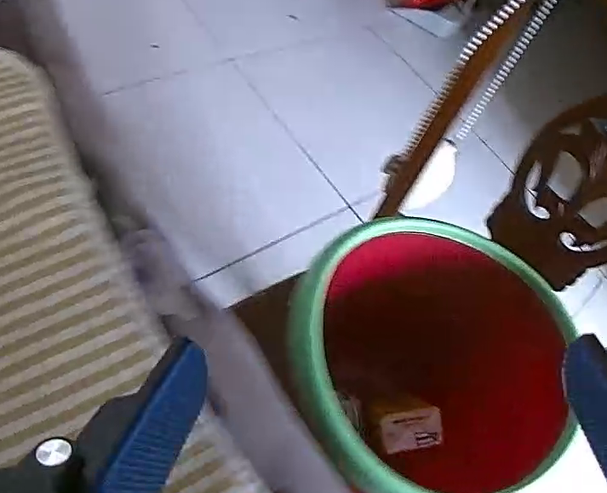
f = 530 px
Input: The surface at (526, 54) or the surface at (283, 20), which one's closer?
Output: The surface at (283, 20)
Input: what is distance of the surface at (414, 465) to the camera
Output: About 1.6 feet
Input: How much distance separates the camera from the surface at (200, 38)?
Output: About 5.0 feet
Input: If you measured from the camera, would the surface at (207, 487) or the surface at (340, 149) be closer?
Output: The surface at (207, 487)
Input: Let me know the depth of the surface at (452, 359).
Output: About 1.7 feet
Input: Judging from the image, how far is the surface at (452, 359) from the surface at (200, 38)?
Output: About 4.4 feet
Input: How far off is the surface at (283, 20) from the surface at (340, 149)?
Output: About 1.9 feet
